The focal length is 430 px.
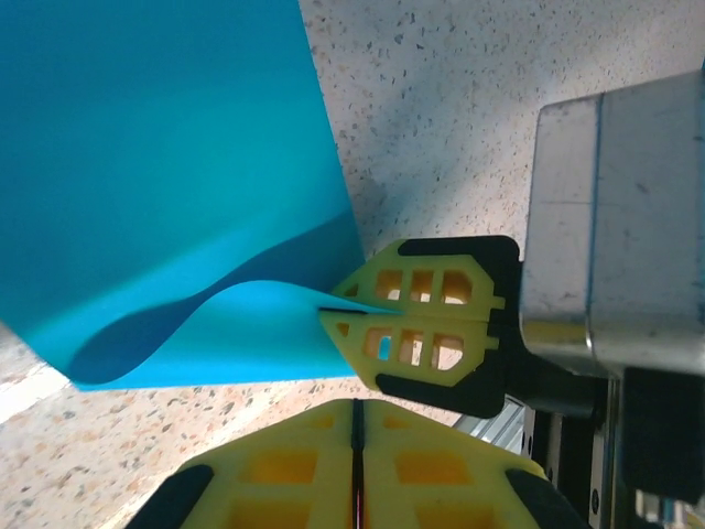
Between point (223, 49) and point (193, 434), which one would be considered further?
point (193, 434)

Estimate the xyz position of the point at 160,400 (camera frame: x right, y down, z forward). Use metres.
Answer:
(-0.057, 0.040, 0.126)

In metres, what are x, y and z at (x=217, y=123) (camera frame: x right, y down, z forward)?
(-0.036, -0.037, 0.114)

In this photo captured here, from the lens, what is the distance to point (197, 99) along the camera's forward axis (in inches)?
4.28

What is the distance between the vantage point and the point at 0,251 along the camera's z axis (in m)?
0.09

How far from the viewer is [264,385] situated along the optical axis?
15.3cm

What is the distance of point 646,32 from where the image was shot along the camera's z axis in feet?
1.04

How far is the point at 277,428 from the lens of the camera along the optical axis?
7.5 cm

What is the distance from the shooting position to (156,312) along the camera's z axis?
117mm

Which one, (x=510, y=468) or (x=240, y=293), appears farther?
(x=240, y=293)

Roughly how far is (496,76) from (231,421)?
18.5cm

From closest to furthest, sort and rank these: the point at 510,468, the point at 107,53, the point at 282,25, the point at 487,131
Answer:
the point at 510,468
the point at 107,53
the point at 282,25
the point at 487,131

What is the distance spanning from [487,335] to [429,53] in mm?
109

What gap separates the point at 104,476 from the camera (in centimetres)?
12.1

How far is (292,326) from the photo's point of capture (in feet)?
0.48

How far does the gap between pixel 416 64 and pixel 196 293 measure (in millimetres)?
114

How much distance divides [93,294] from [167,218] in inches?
1.02
